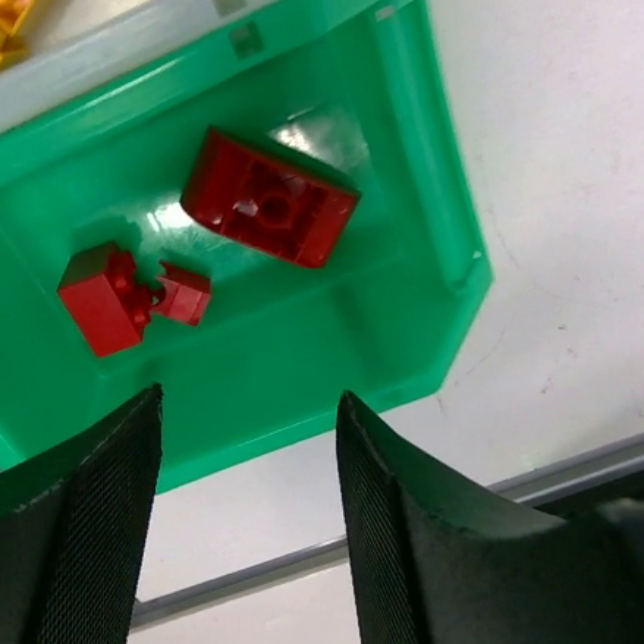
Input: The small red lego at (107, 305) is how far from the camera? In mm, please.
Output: ~211 mm
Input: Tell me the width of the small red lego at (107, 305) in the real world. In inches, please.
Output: ~1.1 in
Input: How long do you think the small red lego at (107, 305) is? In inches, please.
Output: ~1.7 in
